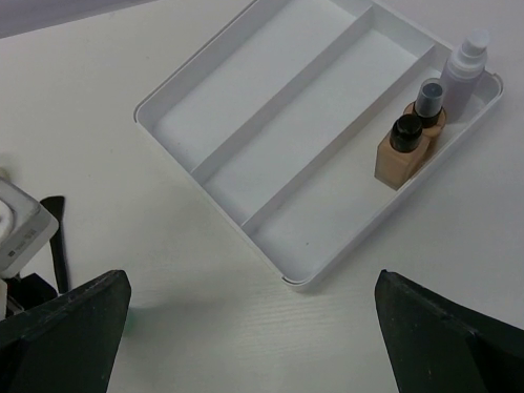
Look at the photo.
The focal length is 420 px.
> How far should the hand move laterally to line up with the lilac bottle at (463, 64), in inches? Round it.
7 inches to the right.
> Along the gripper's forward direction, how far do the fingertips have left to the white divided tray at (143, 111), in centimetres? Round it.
30 centimetres.
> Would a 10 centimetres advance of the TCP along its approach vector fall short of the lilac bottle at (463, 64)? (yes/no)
Yes.
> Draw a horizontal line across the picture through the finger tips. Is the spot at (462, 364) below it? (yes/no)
Yes.
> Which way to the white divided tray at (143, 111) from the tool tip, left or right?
Left.
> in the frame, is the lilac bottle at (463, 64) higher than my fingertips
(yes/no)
Yes.
